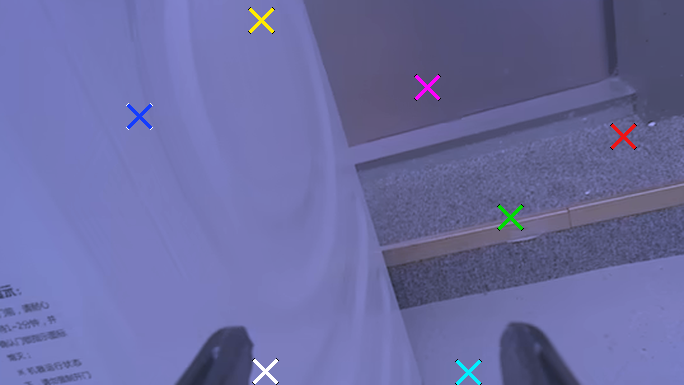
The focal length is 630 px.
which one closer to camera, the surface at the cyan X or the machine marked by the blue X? the machine marked by the blue X
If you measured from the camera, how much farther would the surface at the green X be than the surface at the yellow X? It's 44.4 cm deeper.
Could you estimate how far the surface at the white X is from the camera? It's roughly 34.1 cm from the lens.
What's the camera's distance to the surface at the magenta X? 113.4 cm from the camera.
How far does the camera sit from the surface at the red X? It's roughly 103.3 cm from the lens.
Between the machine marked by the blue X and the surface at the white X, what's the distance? Estimated: 15.2 cm.
